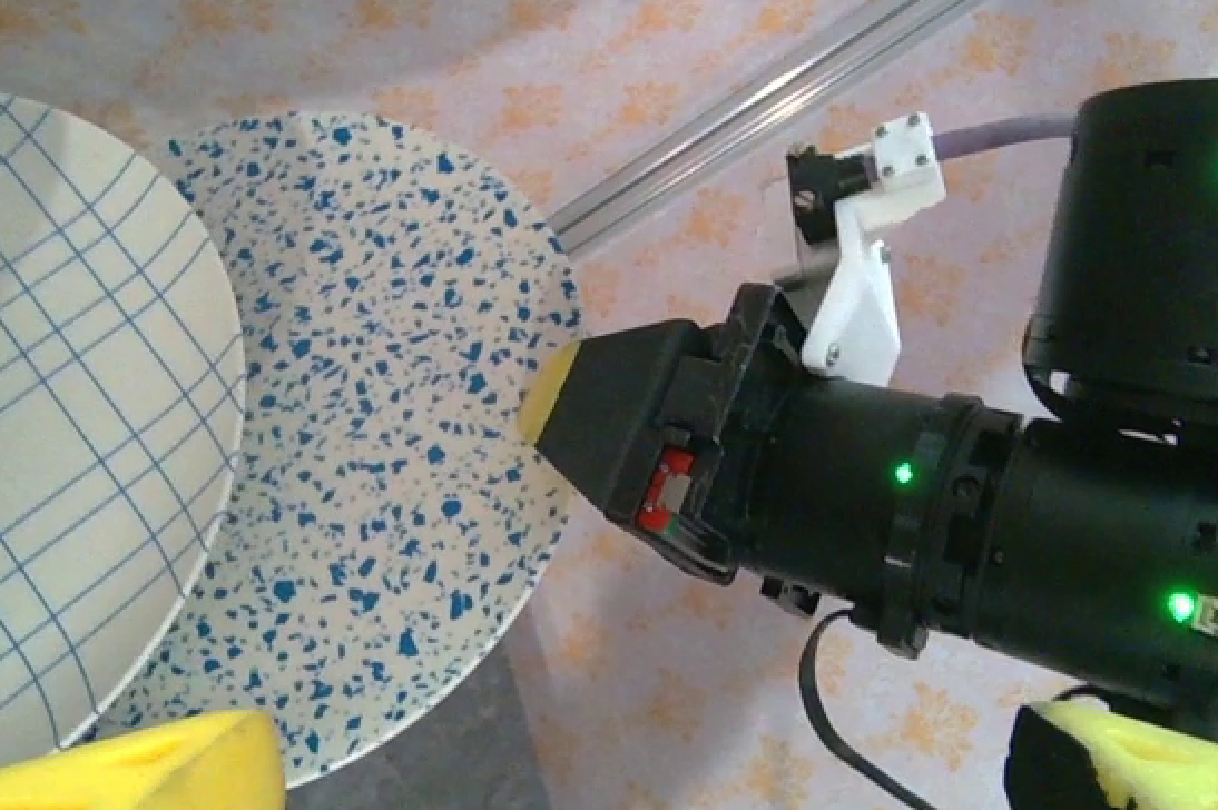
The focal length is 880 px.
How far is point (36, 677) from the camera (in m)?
0.246
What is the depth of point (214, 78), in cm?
53.0
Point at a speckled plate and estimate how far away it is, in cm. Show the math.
Location: (406, 290)
Endpoints: (316, 775), (385, 122)
Apparent span = √((385 − 316)² + (775 − 122)²) = 657 px
Actual span ≈ 21.2 cm
Depth = focal length × actual span ÷ apparent span = 880 × 21.2 ÷ 657 = 28.4 cm
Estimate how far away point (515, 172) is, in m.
0.707
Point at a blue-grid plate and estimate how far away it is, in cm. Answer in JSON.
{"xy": [85, 323], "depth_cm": 28.2}
